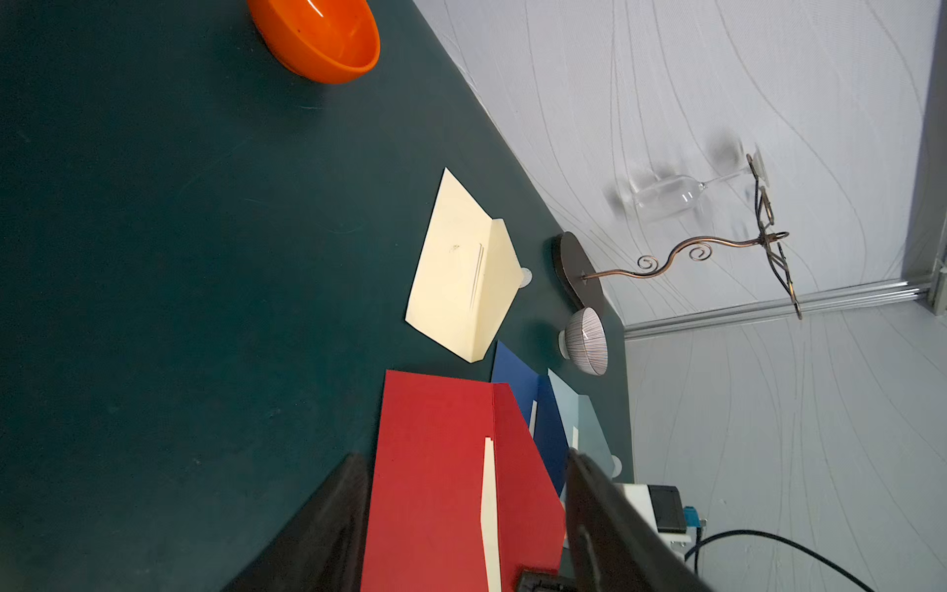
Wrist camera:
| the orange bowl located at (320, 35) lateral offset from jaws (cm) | 14.1 left |
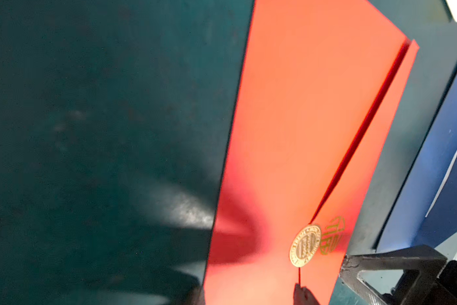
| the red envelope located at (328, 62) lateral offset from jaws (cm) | 3.3 right |
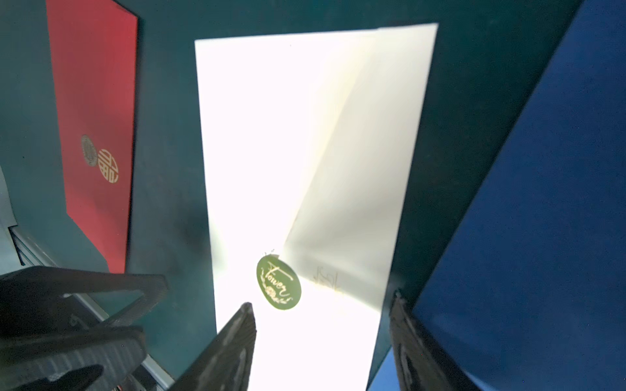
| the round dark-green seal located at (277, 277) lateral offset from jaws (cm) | 2.4 left |
